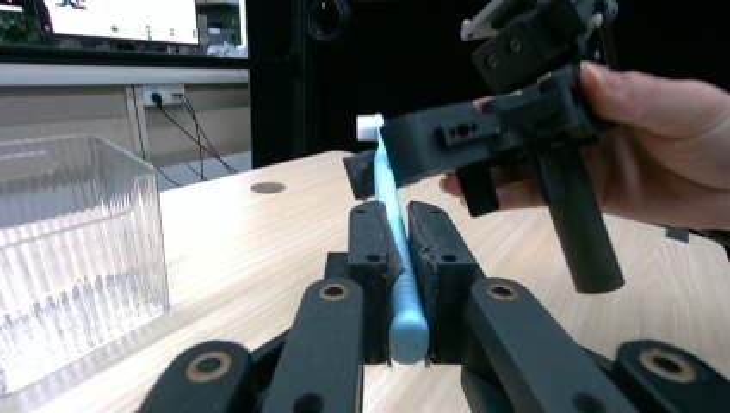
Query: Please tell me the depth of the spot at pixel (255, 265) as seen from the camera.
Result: 0.335 metres
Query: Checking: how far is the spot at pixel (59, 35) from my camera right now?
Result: 1.479 metres
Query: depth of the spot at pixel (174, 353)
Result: 0.235 metres
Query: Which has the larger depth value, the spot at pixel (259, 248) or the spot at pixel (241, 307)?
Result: The spot at pixel (259, 248)
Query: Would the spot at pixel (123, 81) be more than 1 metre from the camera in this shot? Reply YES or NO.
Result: YES
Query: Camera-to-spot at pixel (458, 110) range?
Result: 0.147 metres
